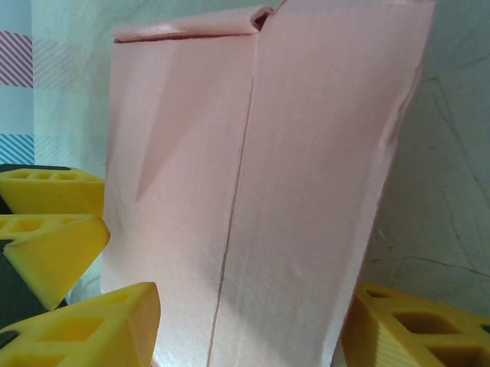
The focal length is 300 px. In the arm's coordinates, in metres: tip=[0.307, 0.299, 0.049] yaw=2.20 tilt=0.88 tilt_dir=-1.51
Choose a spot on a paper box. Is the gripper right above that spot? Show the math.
Paper box: pixel (256, 120)
Going straight down, the gripper lands at: (246, 297)
Gap right in the picture: about 0.008 m
Gap up in the picture: about 0.054 m
Picture right, in the arm's axes = (cos(yaw), sin(yaw)) = (cos(2.20), sin(2.20)) = (-0.589, 0.808)
Picture up, in the arm's axes = (-sin(yaw), cos(yaw)) = (-0.808, -0.589)
Move = gap right * picture right + gap up * picture up = 0.008 * (-0.589, 0.808) + 0.054 * (-0.808, -0.589) = (-0.048, -0.025) m
Target = tip + move = (0.307, 0.299) + (-0.048, -0.025) = (0.259, 0.274) m
Distance to move = sqrt((-0.048)^2 + (-0.025)^2) = 0.054 m
Lined up (within 0.02 m)? 0.054 >= 0.02, so no
